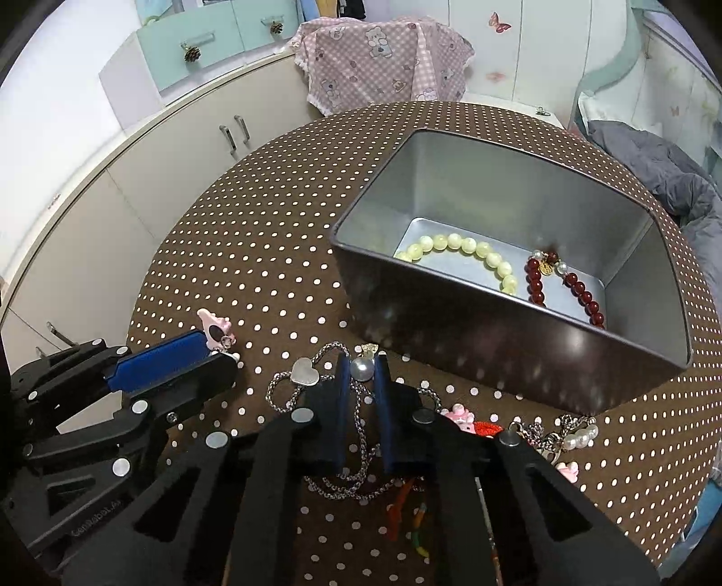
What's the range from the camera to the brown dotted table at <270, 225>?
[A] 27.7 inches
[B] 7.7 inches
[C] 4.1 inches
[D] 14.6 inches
B
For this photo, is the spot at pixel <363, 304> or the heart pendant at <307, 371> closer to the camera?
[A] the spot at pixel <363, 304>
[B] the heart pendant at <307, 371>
A
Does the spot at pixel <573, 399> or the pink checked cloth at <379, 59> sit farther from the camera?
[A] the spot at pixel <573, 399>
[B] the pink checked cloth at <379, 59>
B
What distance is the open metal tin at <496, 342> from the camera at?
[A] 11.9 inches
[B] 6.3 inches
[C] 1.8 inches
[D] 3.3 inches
D
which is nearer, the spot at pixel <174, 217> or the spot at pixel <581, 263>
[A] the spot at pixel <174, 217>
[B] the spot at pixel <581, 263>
B
